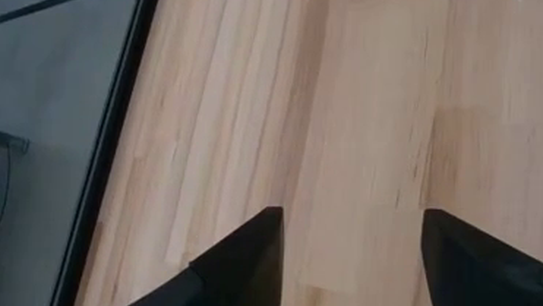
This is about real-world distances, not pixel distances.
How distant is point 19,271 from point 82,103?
35.82 inches

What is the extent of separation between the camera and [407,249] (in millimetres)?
333

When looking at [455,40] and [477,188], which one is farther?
[455,40]

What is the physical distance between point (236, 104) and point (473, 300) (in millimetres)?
421

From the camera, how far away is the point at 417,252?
12.88 inches

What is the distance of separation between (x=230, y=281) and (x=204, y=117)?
0.449m

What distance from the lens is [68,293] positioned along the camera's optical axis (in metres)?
0.557

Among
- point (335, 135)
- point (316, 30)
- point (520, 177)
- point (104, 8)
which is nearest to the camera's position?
point (520, 177)

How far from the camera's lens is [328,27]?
0.438 metres

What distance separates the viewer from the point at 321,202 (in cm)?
38.9

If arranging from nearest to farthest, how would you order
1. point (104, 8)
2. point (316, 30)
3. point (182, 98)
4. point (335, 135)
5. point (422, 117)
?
point (422, 117), point (335, 135), point (316, 30), point (182, 98), point (104, 8)

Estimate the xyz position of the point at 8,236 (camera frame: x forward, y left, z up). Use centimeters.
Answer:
(267.8, 140.8, -44.9)

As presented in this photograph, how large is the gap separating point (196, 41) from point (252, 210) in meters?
0.233

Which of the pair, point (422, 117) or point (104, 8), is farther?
point (104, 8)

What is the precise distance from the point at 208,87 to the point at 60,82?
8.649ft

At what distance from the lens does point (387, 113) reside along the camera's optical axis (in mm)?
373

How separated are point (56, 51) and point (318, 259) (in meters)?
3.053

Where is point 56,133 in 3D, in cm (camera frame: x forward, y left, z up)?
(271.0, 117.1, 10.5)

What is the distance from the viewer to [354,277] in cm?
35.2

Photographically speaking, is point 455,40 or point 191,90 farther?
point 191,90

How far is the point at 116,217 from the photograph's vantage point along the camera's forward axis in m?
0.555

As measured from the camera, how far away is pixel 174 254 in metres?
0.479

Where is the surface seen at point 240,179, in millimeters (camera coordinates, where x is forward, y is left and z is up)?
(453, 28, -25)
